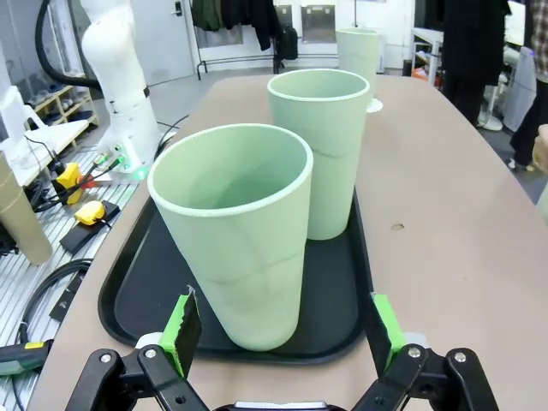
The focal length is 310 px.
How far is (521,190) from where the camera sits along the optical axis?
367mm

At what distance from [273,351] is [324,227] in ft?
0.442

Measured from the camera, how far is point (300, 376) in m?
0.221

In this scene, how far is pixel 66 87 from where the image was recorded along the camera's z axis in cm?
242.3

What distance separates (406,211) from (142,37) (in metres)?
4.310

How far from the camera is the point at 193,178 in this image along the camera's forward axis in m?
0.193

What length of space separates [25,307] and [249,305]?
55.0cm

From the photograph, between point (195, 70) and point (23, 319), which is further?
point (195, 70)

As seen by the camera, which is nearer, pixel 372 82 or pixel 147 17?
pixel 372 82

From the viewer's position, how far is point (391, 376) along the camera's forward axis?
0.080 m

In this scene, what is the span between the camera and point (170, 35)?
3.451 m

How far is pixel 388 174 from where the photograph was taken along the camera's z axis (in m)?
0.411

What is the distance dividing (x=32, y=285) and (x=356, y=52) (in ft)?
2.556

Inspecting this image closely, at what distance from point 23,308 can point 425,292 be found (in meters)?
0.664

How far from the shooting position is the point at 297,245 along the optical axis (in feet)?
0.551

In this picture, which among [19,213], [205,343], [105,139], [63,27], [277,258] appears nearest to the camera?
[277,258]

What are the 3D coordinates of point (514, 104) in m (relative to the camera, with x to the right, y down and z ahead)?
(2.224, -1.032, 2.152)

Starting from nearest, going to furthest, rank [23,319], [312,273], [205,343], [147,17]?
[205,343]
[312,273]
[23,319]
[147,17]

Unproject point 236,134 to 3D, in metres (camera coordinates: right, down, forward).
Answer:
(-0.025, -0.052, 0.191)

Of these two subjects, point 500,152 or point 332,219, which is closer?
point 332,219

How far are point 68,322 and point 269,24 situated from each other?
3.777m

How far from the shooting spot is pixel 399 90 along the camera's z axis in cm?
66.9

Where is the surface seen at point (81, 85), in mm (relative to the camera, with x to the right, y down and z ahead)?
(-476, -320, 610)
